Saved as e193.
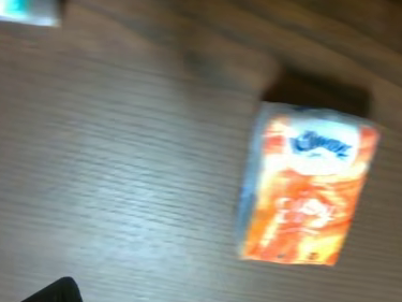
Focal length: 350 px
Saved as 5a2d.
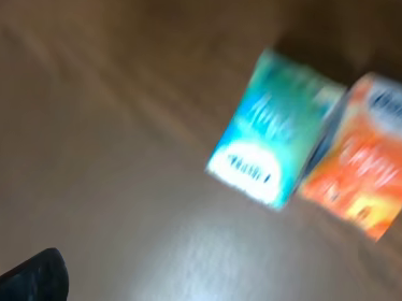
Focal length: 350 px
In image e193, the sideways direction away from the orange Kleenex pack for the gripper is left.
